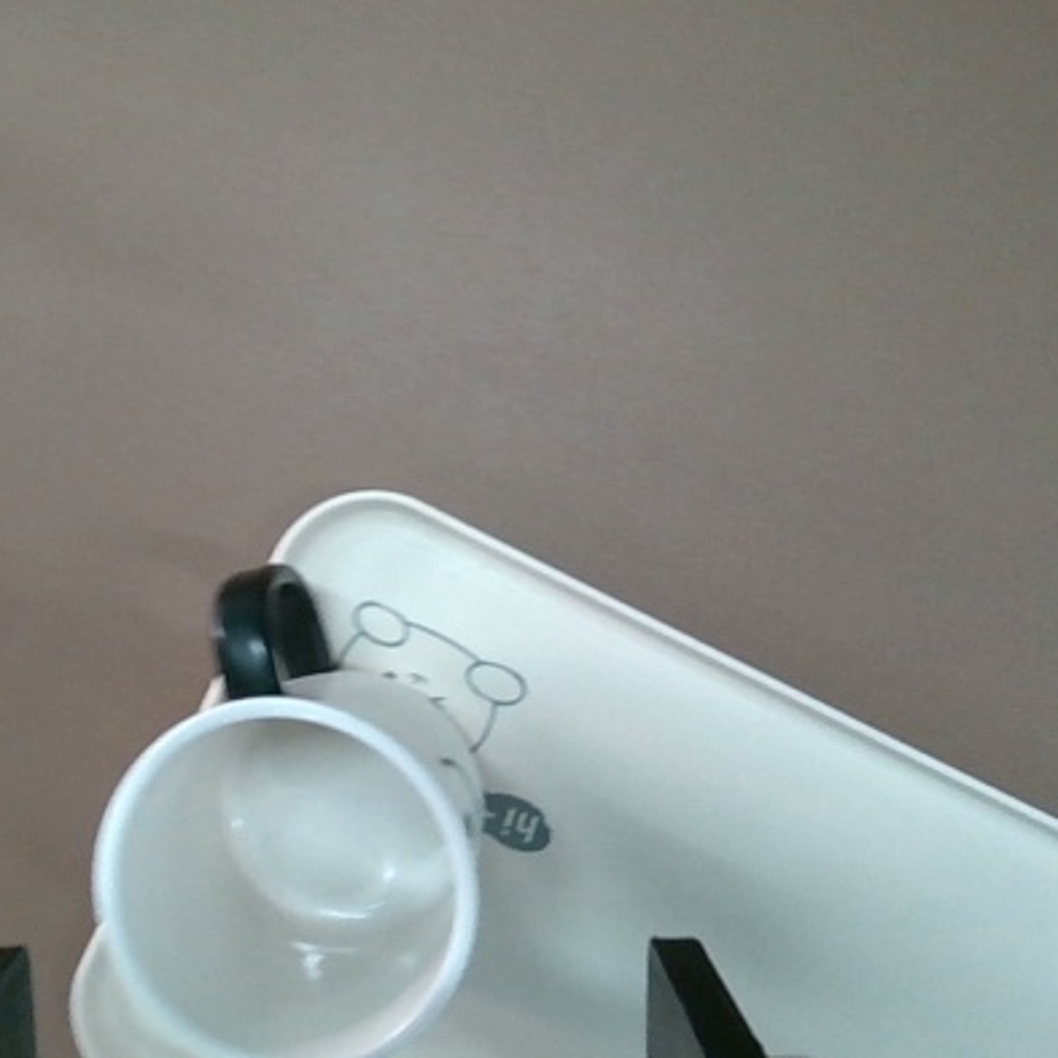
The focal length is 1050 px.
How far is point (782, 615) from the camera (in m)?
0.323
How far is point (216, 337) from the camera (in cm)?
34.1
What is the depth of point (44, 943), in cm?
35.7
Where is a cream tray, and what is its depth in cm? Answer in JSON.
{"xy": [835, 843], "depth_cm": 32.2}
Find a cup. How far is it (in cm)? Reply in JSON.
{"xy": [292, 887], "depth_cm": 34.4}
